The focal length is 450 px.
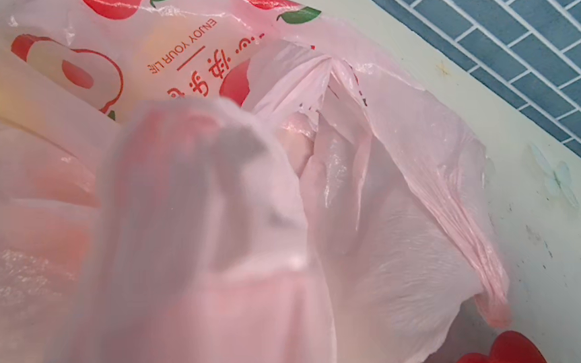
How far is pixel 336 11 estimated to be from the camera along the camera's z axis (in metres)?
0.541

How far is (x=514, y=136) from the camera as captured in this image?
705mm

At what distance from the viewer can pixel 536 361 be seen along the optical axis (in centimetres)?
41.5

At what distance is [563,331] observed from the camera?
570 millimetres

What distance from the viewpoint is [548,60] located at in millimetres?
703
